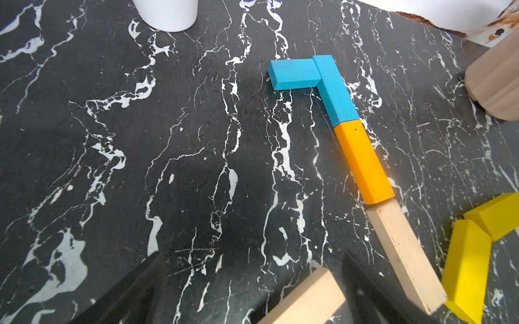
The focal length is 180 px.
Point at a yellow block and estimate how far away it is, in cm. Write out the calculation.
Location: (370, 177)
Edge pixels: (350, 167), (376, 155)
Span in pixels = sqrt((376 - 350)^2 + (167 - 155)^2) = 29 px
True span ≈ 3.0 cm
Depth = focal length * true span / span in pixels = 180 * 3.0 / 29 = 18.6 cm
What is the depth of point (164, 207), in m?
0.152
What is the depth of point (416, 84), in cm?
27.7
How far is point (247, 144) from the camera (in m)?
0.187
